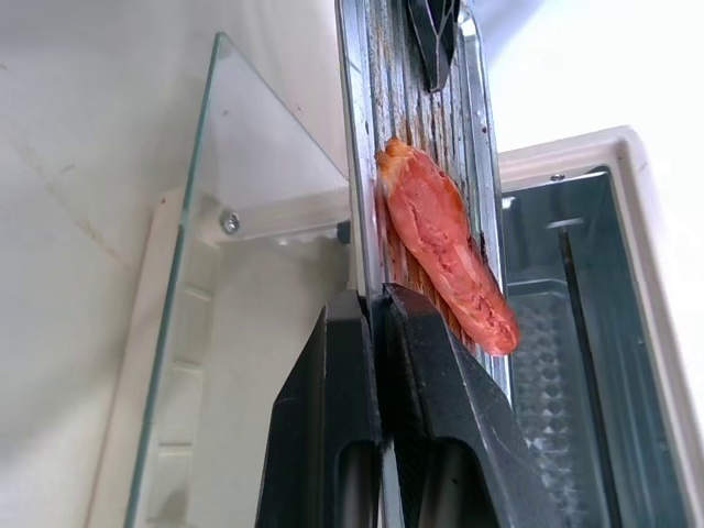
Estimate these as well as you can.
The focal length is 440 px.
- more distant: the spot at column 400, row 378 or the sausage at pixel column 446, row 254: The sausage at pixel column 446, row 254.
- foreground pick, the spot at column 444, row 261 vs the spot at column 442, row 153: The spot at column 444, row 261.
- distance from camera to the spot at column 50, row 389: 14 cm.
- the spot at column 481, row 385 depth estimate: 7 cm.
- camera-nearest of the spot at column 472, row 167 and the spot at column 345, row 364: The spot at column 345, row 364.
- line length the sausage at pixel column 446, row 254 to the spot at column 400, row 378: 6 cm.
- Euclidean distance the spot at column 472, row 167 to the spot at column 481, row 385: 14 cm.
